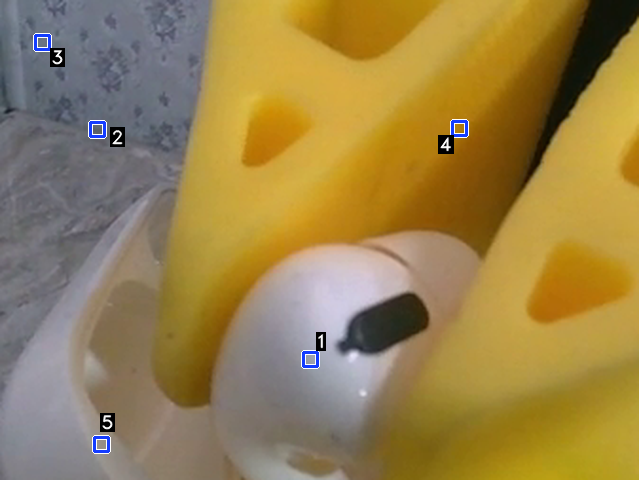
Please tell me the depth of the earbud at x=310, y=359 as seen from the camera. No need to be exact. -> I'd say 44mm.
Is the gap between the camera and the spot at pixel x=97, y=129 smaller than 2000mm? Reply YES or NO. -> YES
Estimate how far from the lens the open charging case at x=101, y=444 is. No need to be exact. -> Around 56mm.
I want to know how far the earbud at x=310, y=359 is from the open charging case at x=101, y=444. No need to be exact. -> ~21mm
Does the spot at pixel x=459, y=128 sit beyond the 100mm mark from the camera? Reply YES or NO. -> NO
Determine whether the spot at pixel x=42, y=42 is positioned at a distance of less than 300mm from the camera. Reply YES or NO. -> NO
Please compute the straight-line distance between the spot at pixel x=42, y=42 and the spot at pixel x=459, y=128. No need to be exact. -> Estimated: 725mm.
